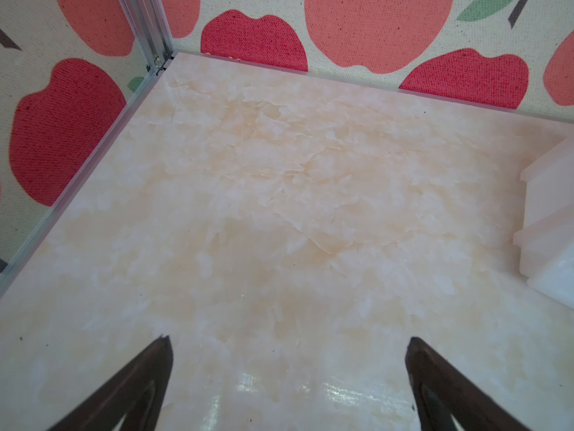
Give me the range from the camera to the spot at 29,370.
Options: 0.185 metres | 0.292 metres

0.185 metres

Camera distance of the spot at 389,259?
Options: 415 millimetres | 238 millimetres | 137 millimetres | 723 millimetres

238 millimetres

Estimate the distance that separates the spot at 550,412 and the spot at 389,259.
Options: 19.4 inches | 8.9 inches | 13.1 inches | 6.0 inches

6.0 inches

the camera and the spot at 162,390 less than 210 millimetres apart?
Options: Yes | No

Yes

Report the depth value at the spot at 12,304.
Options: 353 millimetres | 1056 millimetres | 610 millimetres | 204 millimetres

204 millimetres

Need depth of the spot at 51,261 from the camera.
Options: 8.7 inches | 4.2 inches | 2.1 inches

8.7 inches

